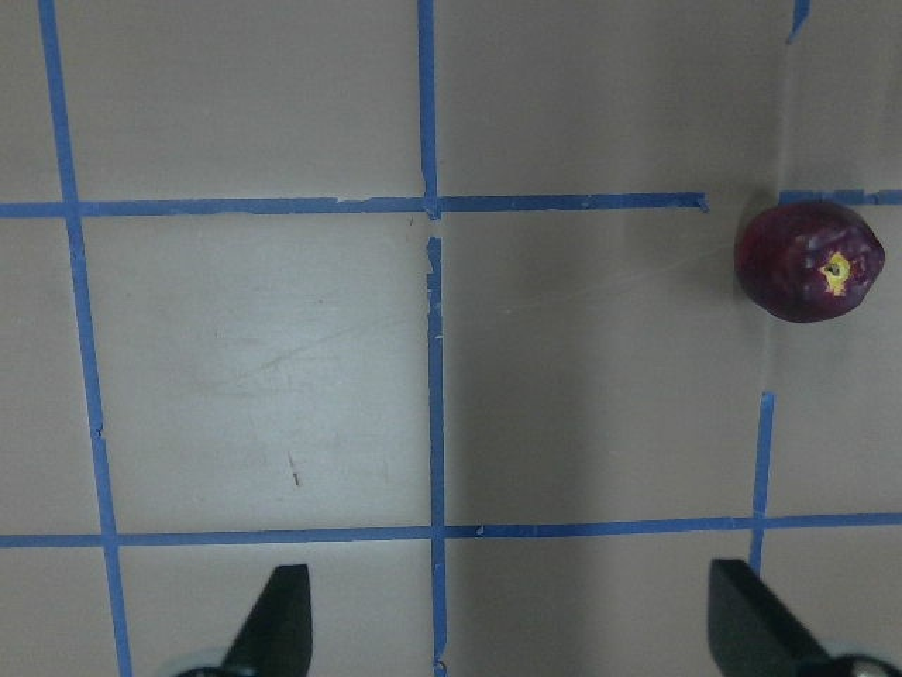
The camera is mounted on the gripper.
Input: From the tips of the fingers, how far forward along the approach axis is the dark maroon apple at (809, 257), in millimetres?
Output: 233
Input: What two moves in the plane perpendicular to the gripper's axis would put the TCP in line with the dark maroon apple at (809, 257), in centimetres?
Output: 19.7 to the right / 8.3 up
